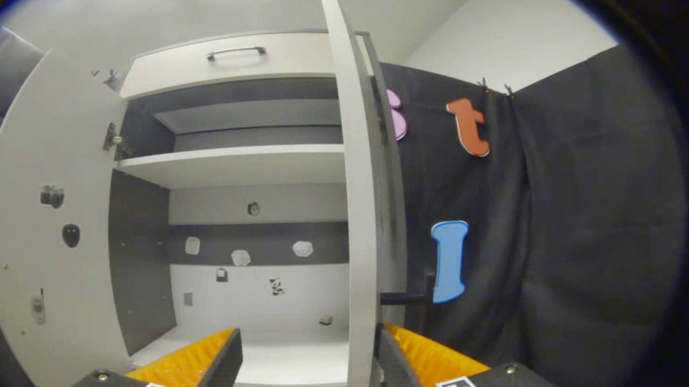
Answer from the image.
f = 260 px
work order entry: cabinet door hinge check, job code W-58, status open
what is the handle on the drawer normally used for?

pulling the drawer open

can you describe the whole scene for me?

a pale cabinet stands open, with a shelf inside and small stickers or magnets on its back and on the left door. to the right, dark fabric hangs with colorful letter shapes on it. orange and black gripper fingers show at the bottom of the view.

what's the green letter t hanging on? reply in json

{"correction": "the letter t is orange-red, not green", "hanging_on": "dark fabric"}

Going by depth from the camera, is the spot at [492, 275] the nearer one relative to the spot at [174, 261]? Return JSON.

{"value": false}

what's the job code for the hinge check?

W-58

